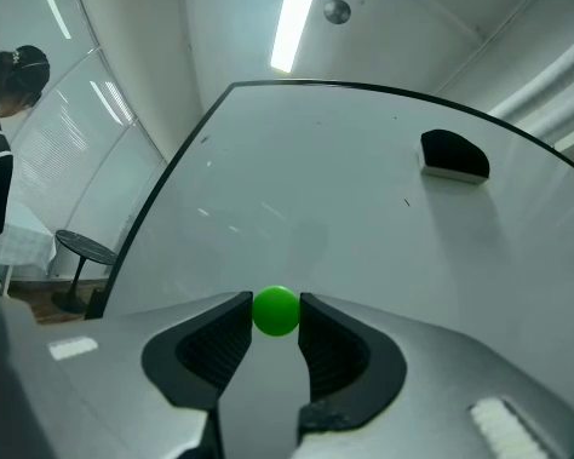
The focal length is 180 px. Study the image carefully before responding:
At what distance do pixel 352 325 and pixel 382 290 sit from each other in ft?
0.487

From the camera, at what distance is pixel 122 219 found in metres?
2.266

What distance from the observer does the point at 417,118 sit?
26.1 cm

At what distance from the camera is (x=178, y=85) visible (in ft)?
6.640

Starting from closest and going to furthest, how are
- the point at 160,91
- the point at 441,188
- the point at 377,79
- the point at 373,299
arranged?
the point at 373,299 < the point at 441,188 < the point at 377,79 < the point at 160,91

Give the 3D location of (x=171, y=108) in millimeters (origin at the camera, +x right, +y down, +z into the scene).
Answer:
(-1853, -1898, 2208)

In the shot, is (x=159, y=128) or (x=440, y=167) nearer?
(x=440, y=167)

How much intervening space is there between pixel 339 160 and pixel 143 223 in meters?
0.361

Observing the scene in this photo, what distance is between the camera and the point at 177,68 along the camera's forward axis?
5.875 ft

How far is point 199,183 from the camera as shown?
29.1cm

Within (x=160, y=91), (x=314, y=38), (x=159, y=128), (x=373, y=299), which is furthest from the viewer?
(x=159, y=128)

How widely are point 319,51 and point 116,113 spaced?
2.524 meters

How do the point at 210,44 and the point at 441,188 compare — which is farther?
the point at 210,44

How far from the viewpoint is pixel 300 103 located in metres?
0.317

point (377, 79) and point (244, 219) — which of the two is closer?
point (244, 219)

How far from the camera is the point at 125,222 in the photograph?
7.625 ft

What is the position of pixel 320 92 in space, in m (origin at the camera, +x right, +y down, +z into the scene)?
(0.075, -0.286, 0.320)

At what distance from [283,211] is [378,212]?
12.5cm

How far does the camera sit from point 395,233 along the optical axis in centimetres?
21.2

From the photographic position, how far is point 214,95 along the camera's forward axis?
2.366 m

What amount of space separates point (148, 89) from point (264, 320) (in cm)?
309.0

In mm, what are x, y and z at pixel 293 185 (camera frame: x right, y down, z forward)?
(10, -63, 257)

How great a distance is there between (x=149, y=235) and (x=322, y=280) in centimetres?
29.1
